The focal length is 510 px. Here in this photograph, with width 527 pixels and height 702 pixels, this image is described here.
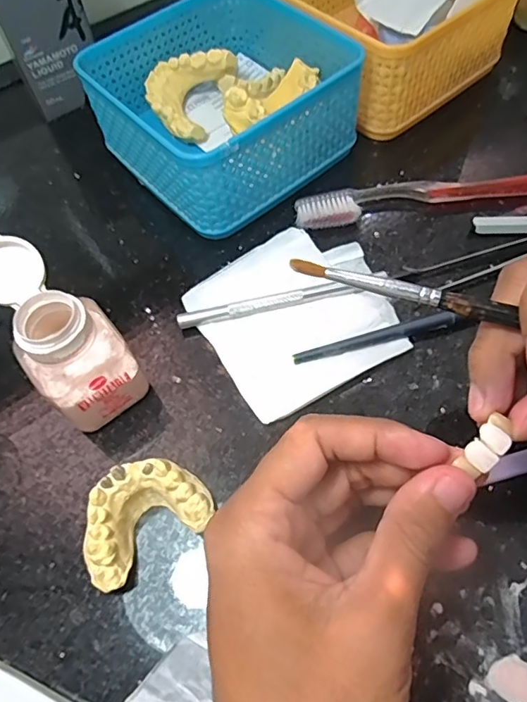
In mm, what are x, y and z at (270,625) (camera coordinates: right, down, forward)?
(2, 77, 147)

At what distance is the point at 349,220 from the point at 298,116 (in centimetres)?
6.5

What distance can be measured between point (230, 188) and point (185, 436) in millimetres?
135

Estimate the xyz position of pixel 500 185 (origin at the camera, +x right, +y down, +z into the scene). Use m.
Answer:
(0.140, -0.098, 0.299)

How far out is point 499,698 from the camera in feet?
0.630

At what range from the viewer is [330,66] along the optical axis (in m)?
0.313

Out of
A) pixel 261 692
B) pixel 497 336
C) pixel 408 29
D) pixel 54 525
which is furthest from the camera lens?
pixel 408 29

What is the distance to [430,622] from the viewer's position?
0.205 m

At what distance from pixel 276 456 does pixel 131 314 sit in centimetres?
15.0

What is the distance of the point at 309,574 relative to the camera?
16.0 cm

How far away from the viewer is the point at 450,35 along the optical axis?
30.1cm

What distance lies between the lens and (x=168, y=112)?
1.077 ft

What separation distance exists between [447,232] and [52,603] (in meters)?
0.274

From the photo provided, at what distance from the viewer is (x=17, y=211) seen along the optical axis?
0.330 metres

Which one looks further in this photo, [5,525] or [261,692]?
[5,525]

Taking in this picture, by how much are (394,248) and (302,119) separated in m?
0.089

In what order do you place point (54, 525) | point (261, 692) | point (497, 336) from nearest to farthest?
1. point (261, 692)
2. point (497, 336)
3. point (54, 525)

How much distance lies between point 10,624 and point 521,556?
21.3cm

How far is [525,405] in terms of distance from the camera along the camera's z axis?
16.7 cm

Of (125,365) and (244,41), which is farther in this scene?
(244,41)

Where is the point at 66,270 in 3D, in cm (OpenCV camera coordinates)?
(-11.7, -4.8, 30.4)

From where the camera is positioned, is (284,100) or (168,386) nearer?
(168,386)

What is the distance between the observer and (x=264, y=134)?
0.269 metres
